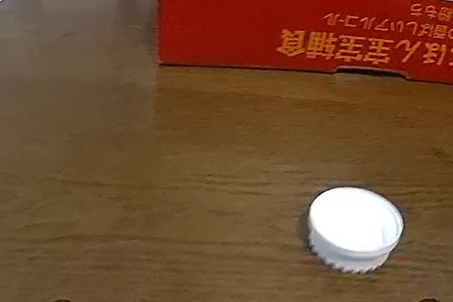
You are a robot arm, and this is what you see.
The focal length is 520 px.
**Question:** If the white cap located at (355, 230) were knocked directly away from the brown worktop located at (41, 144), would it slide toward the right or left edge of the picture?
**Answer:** Right

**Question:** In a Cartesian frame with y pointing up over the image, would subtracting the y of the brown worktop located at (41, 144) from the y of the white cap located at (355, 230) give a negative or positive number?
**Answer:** Negative

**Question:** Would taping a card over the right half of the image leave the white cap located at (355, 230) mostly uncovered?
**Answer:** No

